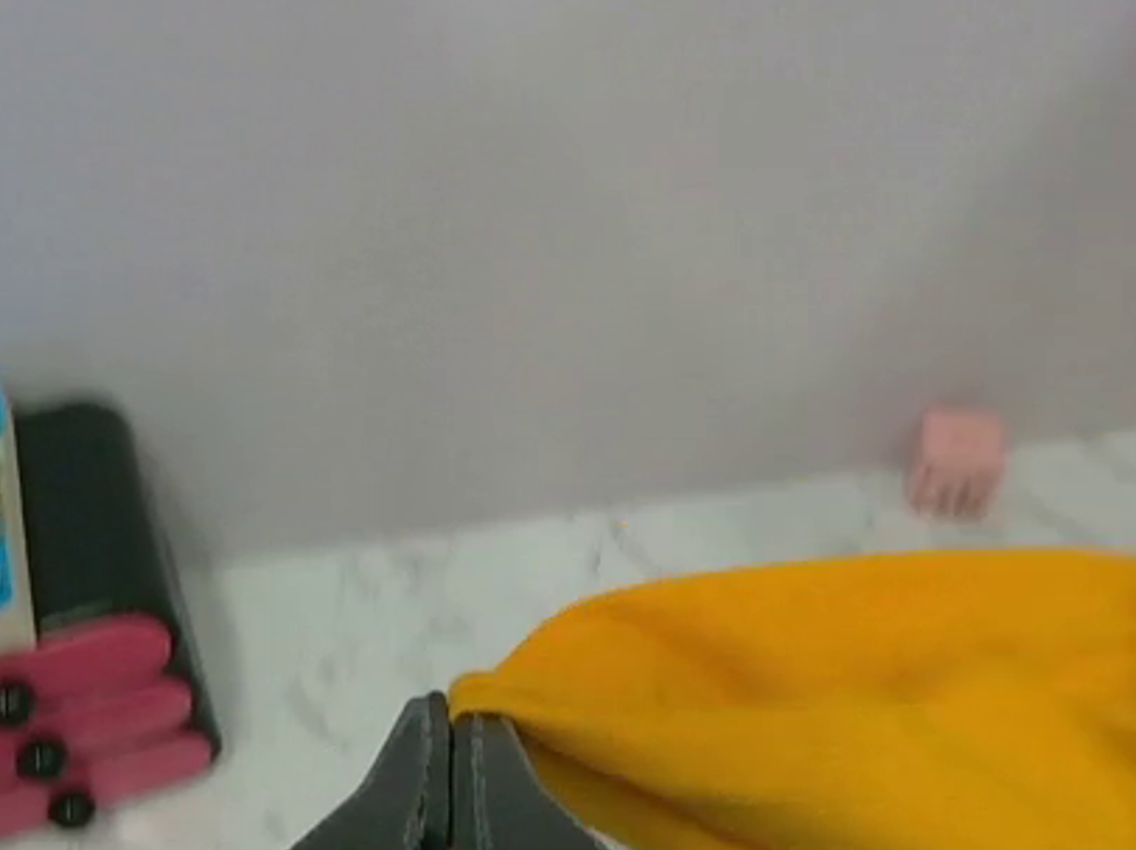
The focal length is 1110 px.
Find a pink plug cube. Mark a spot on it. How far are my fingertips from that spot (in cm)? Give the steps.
Where the fingertips would meet: pixel (452, 714), depth ≈ 14.9 cm
Pink plug cube: pixel (963, 447), depth ≈ 84.6 cm
Ahead = object depth − fingertip depth = 84.6 − 14.9 = 69.7 cm
Right of the fingertips ≈ 38.6 cm
Down from the fingertips ≈ -11.8 cm
Total distance = √(ahead² + right² + down²) = √(69.7² + 38.6² + (-11.8)²) = 80.5 cm
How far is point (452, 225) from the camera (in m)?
0.678
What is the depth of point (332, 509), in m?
0.837
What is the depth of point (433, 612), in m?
0.825
